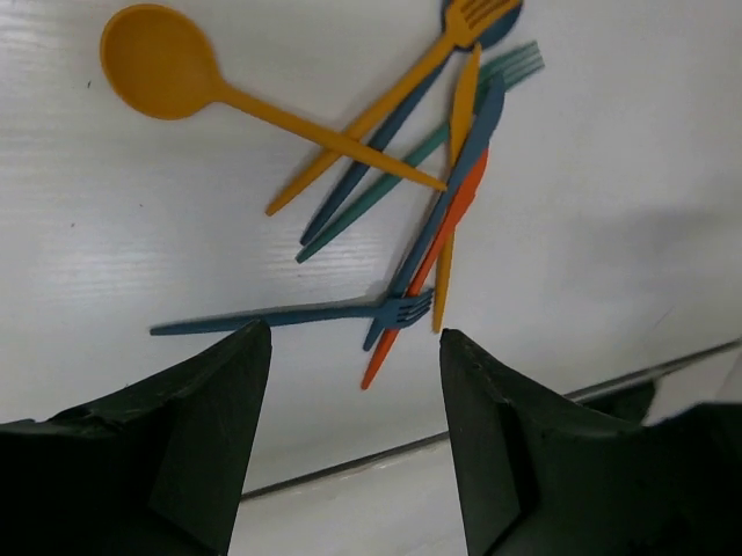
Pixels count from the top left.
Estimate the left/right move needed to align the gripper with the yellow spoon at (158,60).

79 millimetres left.

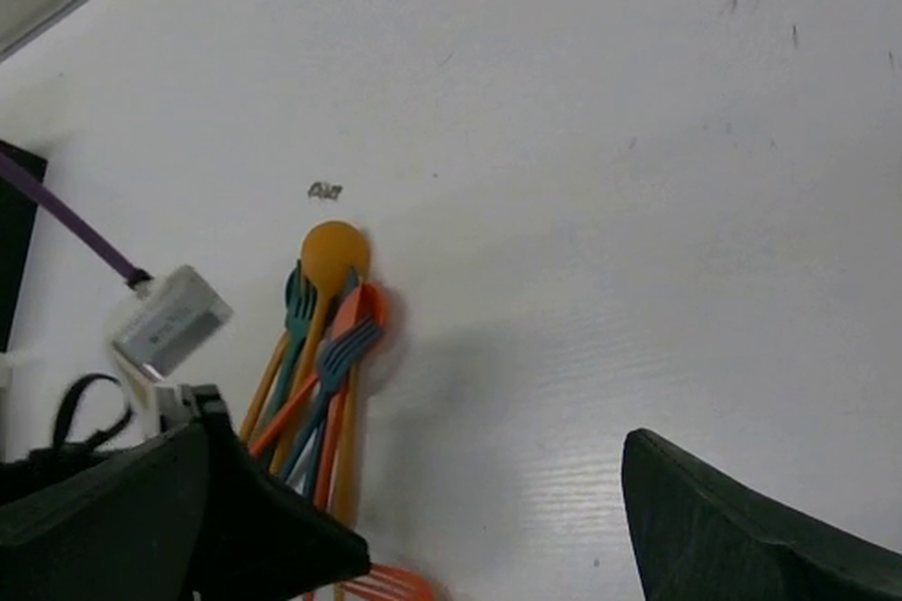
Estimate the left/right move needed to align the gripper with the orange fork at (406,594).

12 millimetres left.

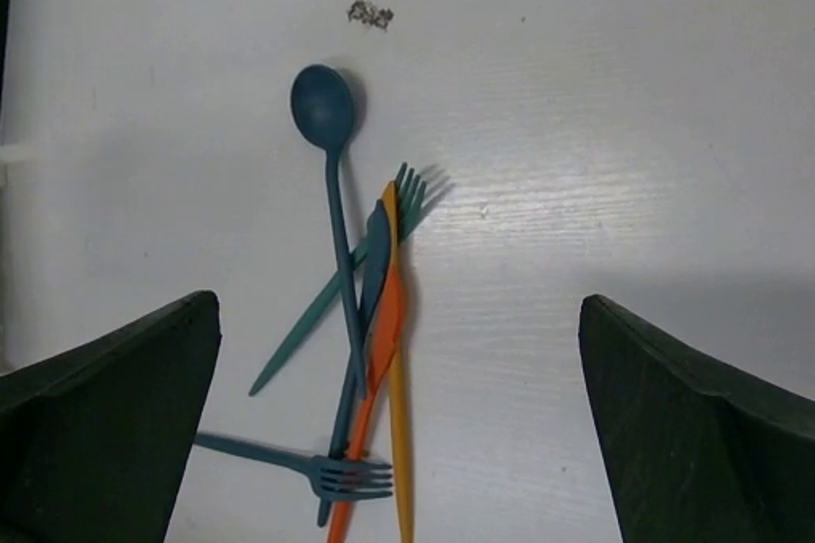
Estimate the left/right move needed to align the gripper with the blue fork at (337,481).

39 millimetres left.

